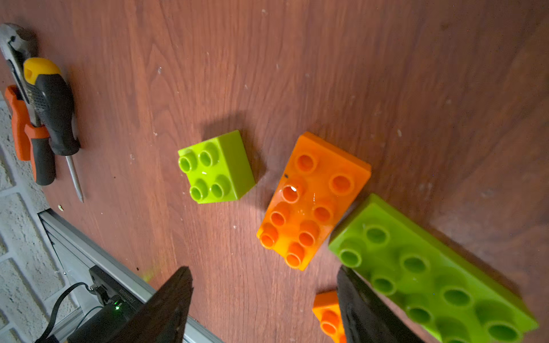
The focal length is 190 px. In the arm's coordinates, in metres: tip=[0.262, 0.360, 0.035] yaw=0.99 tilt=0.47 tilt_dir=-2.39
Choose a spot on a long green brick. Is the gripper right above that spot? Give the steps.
Long green brick: pixel (449, 297)
Where the gripper would land: (278, 257)
Offset right in the image ≈ 0.070 m
Offset up in the image ≈ 0.014 m (measured in the arm's xy plane; from this camera angle, the point appears below the landing spot)
Image right, in the arm's axes = (cos(yaw), sin(yaw)) = (cos(0.99), sin(0.99)) = (0.549, 0.836)
Image up, in the arm's axes = (-sin(yaw), cos(yaw)) = (-0.836, 0.549)
Move = offset right · image right + offset up · image up = 0.070 · (0.549, 0.836) + 0.014 · (-0.836, 0.549) = (0.027, 0.066) m
New position = tip + move = (0.262, 0.360) + (0.027, 0.066) = (0.289, 0.426) m
Distance to move = √(0.027² + 0.066²) = 0.071 m
Lined up (within 0.02 m)? 0.071 ≥ 0.02, so no
